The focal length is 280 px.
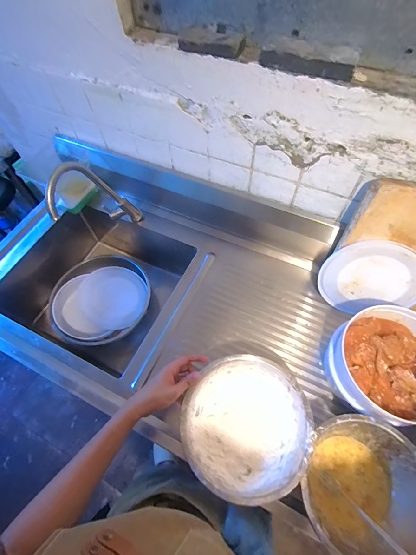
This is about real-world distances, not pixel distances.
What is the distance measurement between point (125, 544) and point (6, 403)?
1.465 m

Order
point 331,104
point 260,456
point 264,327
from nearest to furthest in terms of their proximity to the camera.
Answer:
point 331,104 < point 260,456 < point 264,327

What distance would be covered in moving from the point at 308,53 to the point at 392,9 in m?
0.110

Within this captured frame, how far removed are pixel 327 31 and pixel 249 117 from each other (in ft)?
0.557

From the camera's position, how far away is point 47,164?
86.5 cm

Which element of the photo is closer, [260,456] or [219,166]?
[260,456]

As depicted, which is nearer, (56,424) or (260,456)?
(260,456)

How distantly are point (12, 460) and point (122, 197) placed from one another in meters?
1.345

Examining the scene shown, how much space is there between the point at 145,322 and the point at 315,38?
0.785m

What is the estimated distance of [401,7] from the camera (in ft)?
1.230

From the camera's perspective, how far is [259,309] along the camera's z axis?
70.6cm

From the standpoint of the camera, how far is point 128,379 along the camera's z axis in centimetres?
63.8

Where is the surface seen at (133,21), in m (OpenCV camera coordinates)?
(-0.146, -0.498, 0.538)

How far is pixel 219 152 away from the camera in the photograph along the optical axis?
653mm

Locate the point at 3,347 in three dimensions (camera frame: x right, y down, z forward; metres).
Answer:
(-0.506, 0.174, 0.683)

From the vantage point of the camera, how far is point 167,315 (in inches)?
28.03

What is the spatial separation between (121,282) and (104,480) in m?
0.888

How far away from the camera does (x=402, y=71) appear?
0.435 m

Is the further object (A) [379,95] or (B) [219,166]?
(B) [219,166]

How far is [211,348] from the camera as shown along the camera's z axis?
0.662 m

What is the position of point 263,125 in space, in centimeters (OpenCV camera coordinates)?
(11.0, -30.0, 54.8)

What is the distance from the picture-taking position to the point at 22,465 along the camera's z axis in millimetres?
1253

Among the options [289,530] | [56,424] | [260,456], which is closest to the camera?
[260,456]
